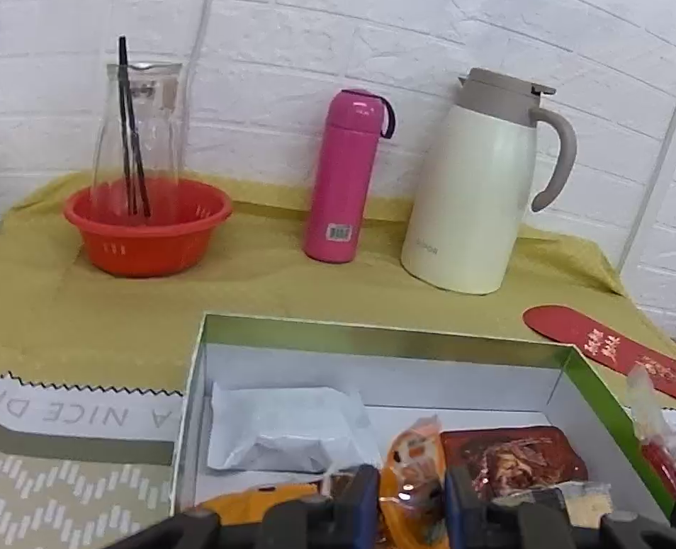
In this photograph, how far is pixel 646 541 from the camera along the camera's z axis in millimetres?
72

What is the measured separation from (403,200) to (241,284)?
10.11 inches

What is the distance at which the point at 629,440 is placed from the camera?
0.974 ft

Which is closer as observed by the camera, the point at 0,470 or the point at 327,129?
the point at 0,470

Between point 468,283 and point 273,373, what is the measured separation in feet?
1.068

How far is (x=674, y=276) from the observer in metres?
0.784

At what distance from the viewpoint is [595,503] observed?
10.07 inches

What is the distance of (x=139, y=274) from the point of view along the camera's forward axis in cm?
50.7

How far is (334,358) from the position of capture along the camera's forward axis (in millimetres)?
358

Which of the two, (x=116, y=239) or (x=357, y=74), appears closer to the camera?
(x=116, y=239)

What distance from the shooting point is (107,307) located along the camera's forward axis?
452mm

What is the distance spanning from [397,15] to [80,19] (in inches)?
15.11

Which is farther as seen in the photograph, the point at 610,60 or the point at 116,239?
the point at 610,60

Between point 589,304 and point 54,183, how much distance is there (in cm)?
72.4

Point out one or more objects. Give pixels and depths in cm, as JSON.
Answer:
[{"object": "cream jug", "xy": [474, 190], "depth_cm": 57.1}]

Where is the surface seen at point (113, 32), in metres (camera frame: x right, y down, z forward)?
(-0.278, -0.295, 0.548)

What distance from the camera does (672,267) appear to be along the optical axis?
0.776 m

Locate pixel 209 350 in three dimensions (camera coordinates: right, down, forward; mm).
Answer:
(-87, 49, 346)
